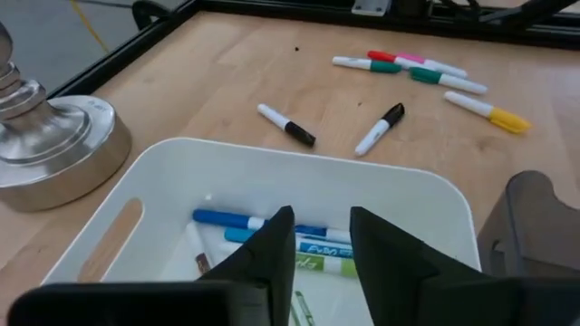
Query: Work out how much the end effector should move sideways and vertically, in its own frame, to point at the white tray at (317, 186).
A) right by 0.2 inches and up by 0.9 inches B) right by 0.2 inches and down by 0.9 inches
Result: B
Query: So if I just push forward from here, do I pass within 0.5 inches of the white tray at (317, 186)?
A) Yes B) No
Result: B
